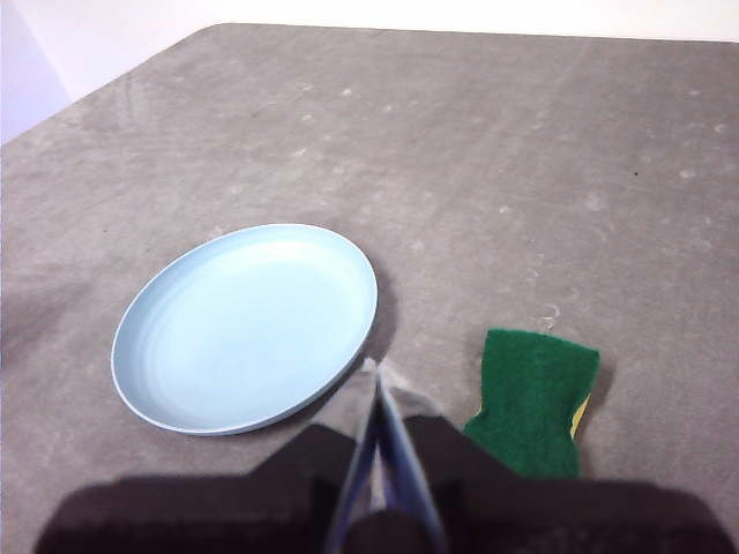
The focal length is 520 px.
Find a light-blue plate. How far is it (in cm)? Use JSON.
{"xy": [255, 320], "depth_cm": 41.3}
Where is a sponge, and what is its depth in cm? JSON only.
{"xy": [537, 375], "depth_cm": 30.1}
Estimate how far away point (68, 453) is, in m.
0.36
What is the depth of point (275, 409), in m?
0.35
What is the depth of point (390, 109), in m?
0.64
